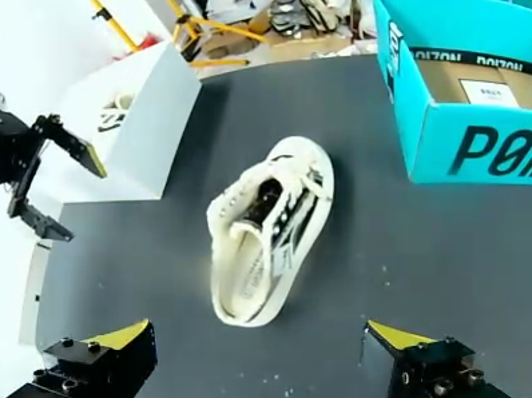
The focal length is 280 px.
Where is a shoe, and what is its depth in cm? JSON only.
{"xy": [266, 219], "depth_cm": 28.3}
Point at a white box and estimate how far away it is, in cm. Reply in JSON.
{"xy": [135, 151], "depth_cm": 41.6}
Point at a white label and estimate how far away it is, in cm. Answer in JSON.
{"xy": [483, 92], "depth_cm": 33.7}
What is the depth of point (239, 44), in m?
1.750
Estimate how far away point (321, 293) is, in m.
0.337
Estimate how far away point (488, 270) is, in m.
0.268
